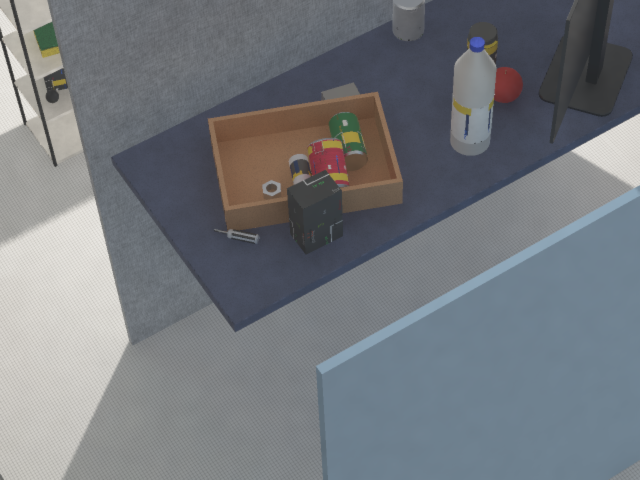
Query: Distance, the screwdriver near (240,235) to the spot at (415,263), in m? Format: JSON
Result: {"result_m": 1.21}
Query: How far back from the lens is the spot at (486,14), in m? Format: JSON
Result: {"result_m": 3.63}
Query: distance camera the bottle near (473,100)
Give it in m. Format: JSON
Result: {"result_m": 3.23}
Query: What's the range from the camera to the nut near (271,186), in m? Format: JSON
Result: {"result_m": 3.32}
